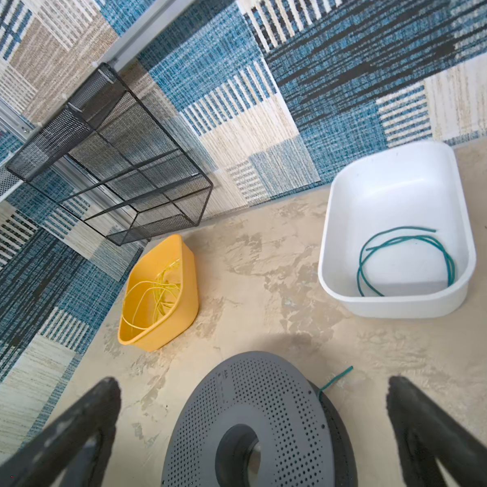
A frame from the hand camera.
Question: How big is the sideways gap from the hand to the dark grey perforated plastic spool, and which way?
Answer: 0.6 cm right

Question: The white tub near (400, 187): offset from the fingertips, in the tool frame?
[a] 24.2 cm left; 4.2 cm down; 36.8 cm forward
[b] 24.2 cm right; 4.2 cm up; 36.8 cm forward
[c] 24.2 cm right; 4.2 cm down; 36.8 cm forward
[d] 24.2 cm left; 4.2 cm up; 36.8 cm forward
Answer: c

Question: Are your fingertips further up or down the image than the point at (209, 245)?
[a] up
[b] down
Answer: b

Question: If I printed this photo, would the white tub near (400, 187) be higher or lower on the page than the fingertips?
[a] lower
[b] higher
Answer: b

